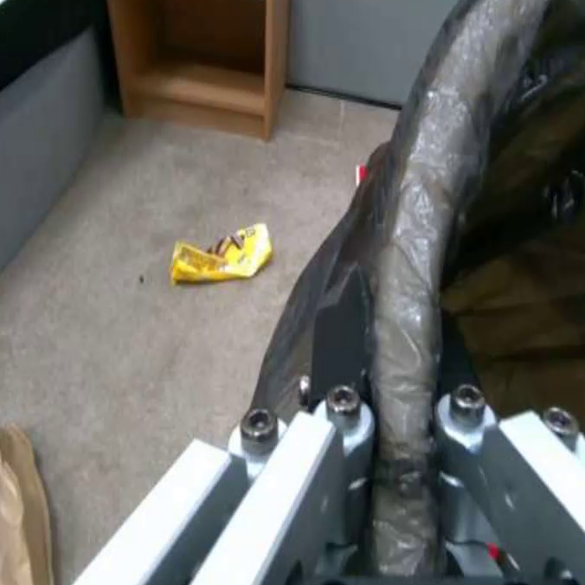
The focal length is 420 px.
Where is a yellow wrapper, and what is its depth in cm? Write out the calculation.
Pixel: (240, 255)
Edges: (172, 269), (270, 246)
Apparent size = √((270 − 172)² + (269 − 246)²) = 101 px
True size ≈ 17.9 cm
Distance = focal length × true size / apparent size = 420 × 17.9 / 101 = 74.4 cm
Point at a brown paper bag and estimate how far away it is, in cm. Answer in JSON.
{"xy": [3, 504], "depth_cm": 43.5}
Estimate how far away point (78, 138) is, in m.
0.90
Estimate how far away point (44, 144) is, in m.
0.78
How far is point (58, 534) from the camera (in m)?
0.48
